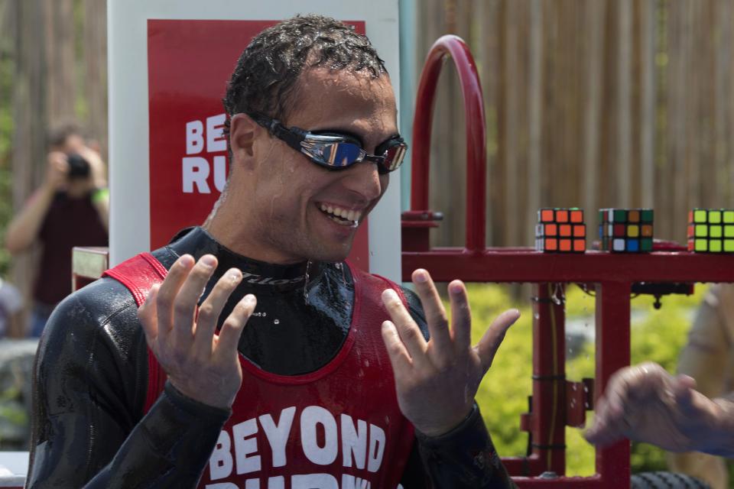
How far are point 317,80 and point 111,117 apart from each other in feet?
4.49

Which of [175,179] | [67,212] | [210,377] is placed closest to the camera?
[210,377]

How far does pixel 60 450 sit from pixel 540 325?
301 cm

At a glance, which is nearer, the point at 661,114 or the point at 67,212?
the point at 67,212

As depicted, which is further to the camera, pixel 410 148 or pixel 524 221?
pixel 524 221

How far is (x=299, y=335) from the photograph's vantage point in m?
3.59

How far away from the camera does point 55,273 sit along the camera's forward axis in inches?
417

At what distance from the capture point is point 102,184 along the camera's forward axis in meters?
10.7

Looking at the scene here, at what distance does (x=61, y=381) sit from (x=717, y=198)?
11.1 meters

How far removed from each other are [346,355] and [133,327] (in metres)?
0.43

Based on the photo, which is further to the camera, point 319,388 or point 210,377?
point 319,388

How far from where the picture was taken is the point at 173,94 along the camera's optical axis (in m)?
4.71

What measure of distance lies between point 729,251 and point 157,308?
8.46 ft

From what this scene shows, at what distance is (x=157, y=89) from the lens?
4699mm

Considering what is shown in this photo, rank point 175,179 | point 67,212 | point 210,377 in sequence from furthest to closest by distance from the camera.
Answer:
point 67,212 → point 175,179 → point 210,377

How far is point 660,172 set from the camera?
46.0 ft

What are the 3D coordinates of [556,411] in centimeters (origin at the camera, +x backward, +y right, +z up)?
(-584, 50, -44)

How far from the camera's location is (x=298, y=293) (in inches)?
145

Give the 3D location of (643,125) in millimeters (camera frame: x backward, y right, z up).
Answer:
(-13766, 1711, 736)

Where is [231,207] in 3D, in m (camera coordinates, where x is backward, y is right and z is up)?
(-3.62, -0.22, 0.06)

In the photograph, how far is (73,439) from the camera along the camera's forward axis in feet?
10.4

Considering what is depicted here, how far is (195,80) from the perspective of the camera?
15.5 feet

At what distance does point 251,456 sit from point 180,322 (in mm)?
571
